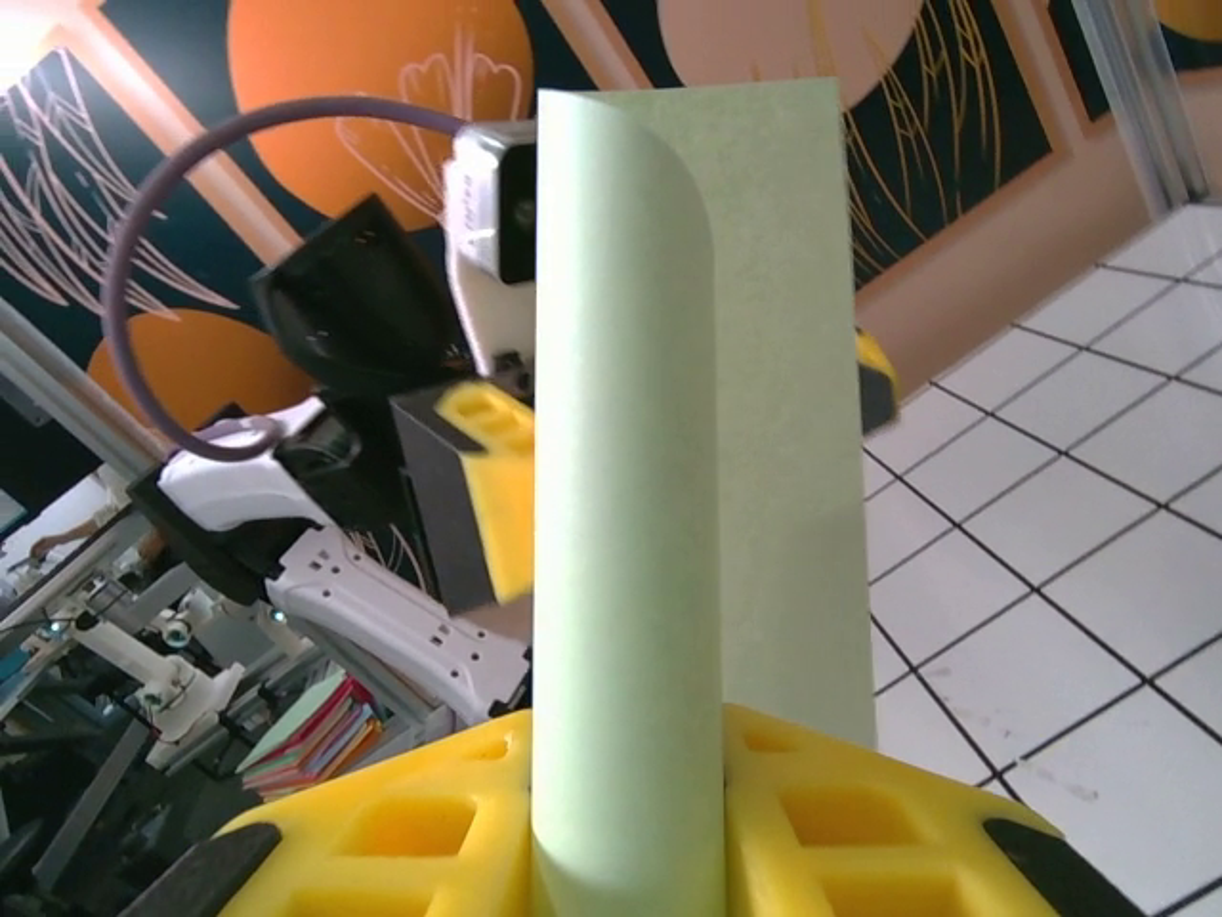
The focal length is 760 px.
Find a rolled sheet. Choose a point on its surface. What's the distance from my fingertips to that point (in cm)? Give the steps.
Where the fingertips would meet: pixel (627, 745), depth: about 9.3 cm
Rolled sheet: pixel (631, 841), depth: about 5.9 cm
Ahead = object depth - fingertip depth = 5.9 - 9.3 = -3.4 cm
Right of the fingertips: about 0.0 cm
Down from the fingertips: about -0.5 cm
Distance = sqrt(ahead^2 + right^2 + down^2) = sqrt((-3.4)^2 + 0.0^2 + (-0.5)^2) = 3.4 cm
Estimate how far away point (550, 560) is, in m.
0.064
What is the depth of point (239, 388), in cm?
75.1
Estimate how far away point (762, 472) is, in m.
0.114
